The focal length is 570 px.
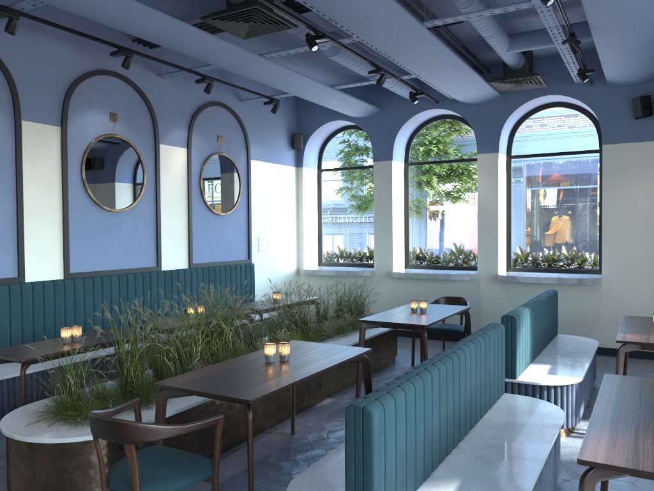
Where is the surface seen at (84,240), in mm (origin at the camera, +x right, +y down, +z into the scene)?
(-2543, -50, 5943)

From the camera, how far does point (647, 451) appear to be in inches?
86.4

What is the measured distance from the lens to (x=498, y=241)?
787 centimetres

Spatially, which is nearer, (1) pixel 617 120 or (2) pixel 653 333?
(2) pixel 653 333

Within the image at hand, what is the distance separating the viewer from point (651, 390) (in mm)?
3007

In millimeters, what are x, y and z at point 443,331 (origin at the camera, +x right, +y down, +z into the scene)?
(1354, 998, 6581)

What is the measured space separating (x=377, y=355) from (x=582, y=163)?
4017 mm

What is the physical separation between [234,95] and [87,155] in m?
2.70

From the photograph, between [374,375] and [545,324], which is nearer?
[545,324]

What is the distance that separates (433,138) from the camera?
28.9ft

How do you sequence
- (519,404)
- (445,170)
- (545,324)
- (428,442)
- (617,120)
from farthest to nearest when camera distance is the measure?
(445,170) → (617,120) → (545,324) → (519,404) → (428,442)

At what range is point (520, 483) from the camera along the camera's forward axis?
2608 millimetres

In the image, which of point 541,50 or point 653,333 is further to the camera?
point 541,50

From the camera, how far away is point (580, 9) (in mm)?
5896

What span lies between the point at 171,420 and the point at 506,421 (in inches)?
82.9

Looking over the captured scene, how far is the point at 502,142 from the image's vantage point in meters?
7.96

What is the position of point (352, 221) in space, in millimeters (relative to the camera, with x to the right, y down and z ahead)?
(436, -404, 9552)

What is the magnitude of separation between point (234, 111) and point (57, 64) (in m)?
2.72

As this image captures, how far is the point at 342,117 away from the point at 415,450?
7160 millimetres

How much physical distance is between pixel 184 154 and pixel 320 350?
13.3 ft

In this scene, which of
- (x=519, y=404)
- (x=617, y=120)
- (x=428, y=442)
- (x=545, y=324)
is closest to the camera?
(x=428, y=442)

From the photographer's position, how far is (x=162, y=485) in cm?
261

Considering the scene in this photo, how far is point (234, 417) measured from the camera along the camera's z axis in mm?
4214
